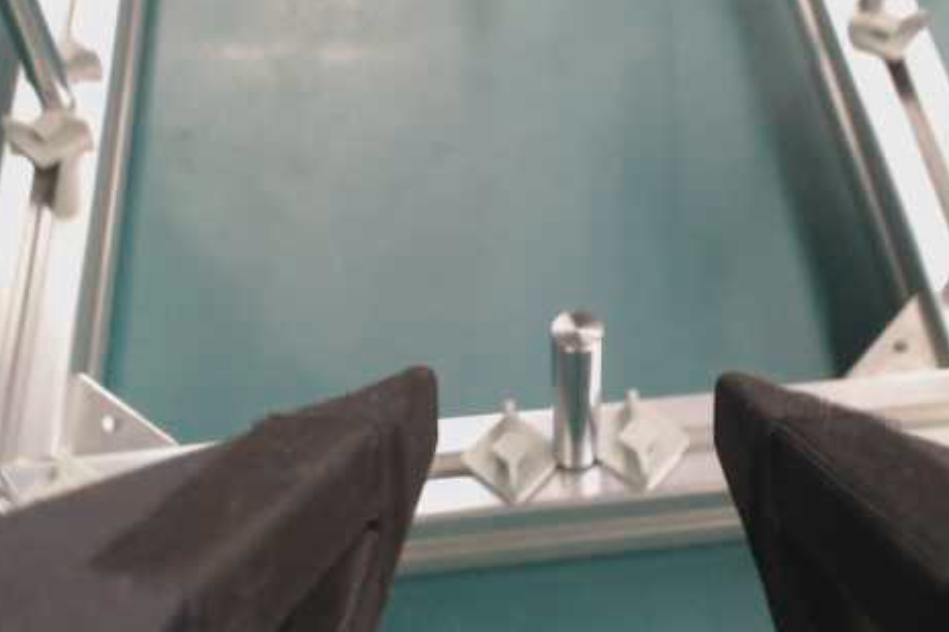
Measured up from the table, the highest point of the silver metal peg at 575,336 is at 0.083 metres.
